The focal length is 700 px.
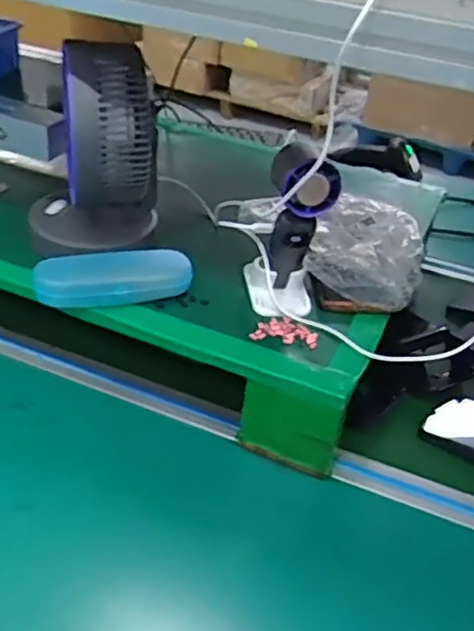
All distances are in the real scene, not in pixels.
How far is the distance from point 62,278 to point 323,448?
11.45 inches

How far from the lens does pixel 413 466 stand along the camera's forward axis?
676mm

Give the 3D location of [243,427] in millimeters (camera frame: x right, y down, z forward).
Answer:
(6, 109, 671)

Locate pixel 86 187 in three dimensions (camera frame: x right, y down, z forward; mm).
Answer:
(-147, -124, 680)

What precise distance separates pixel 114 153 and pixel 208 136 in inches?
15.15

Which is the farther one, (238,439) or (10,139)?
(10,139)

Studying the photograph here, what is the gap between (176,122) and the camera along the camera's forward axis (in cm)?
108.9

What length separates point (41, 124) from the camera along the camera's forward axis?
2.471ft

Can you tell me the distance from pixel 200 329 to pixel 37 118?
0.32m

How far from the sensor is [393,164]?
1.20m

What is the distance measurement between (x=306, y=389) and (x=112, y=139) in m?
0.31

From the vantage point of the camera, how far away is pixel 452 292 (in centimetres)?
93.4

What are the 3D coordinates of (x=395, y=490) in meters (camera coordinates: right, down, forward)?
(0.149, 0.165, 0.658)

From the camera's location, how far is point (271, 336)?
667 mm

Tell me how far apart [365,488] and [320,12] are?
1.353 ft

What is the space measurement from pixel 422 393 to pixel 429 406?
18 mm

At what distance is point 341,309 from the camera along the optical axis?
2.346ft

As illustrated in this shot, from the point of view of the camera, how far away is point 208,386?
73.7cm

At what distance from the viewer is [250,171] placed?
1026 millimetres
